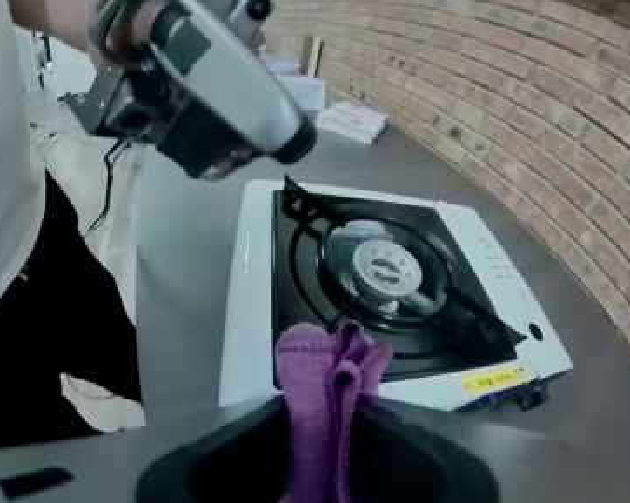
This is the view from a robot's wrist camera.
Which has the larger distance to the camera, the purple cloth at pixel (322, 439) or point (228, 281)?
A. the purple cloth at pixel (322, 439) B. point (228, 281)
B

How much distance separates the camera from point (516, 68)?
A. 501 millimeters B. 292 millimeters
A

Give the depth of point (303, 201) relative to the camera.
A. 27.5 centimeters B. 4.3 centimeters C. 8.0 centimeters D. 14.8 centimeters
A

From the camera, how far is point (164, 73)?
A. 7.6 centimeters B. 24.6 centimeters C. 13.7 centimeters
C

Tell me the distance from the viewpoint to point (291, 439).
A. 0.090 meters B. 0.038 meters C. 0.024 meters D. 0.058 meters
A

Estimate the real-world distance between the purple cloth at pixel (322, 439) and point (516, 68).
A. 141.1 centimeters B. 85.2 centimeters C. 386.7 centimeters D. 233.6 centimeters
B

